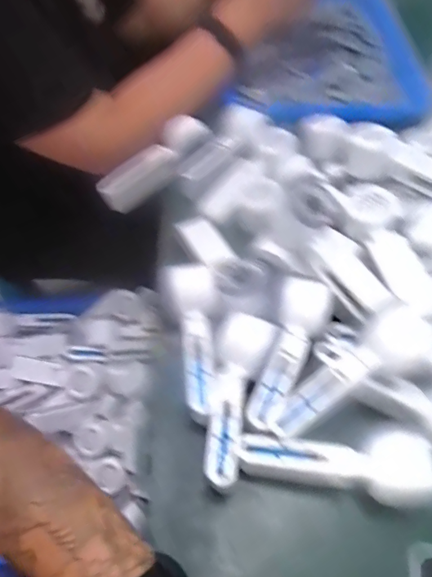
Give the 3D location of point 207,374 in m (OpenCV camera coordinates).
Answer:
(-0.007, 0.082, 0.417)

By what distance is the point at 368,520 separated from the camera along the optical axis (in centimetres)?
36.3

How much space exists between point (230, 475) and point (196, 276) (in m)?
0.198

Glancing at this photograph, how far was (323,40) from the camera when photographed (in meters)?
0.758

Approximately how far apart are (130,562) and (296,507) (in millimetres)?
163

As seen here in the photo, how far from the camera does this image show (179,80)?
26.55 inches

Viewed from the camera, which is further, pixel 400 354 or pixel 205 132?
pixel 205 132

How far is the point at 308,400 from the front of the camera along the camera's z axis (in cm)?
37.5

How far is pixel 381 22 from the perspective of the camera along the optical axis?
35.49 inches

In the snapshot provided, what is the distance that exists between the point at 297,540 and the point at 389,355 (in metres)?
0.180

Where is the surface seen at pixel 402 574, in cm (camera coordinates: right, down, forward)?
(15.0, 22.9, 33.5)

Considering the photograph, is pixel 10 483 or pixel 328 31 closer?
pixel 10 483

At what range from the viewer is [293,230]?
0.509 m

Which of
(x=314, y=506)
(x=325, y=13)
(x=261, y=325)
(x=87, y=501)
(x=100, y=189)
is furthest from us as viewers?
(x=325, y=13)

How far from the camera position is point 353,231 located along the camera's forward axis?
494 millimetres

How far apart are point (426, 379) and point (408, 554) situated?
14.8cm

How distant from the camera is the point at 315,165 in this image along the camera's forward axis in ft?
1.944

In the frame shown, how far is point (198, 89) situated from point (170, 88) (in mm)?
55

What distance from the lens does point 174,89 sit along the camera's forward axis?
0.682 m

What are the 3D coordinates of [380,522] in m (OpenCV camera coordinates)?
(0.140, 0.200, 0.361)

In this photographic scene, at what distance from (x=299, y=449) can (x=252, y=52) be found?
597 millimetres

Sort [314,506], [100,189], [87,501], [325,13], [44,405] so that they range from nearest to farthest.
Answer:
[87,501]
[314,506]
[100,189]
[44,405]
[325,13]

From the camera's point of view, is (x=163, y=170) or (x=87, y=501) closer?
(x=87, y=501)
